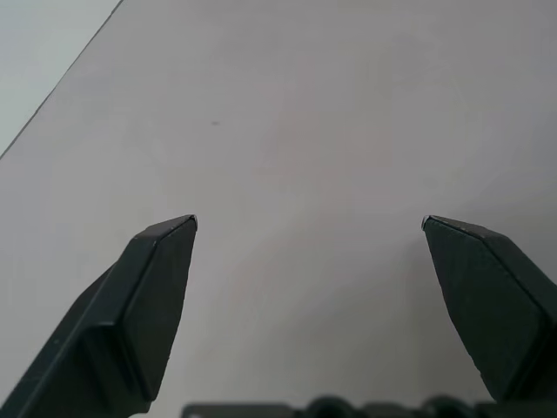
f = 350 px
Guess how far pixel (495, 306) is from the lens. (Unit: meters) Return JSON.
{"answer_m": 0.069}

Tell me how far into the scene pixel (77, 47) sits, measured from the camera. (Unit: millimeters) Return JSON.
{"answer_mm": 274}

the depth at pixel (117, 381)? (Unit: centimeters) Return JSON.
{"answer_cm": 6.3}

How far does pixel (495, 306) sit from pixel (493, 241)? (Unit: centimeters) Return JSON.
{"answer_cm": 1.4}

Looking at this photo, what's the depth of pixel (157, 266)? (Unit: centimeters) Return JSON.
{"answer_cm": 7.0}

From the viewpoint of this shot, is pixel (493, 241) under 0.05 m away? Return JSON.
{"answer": false}

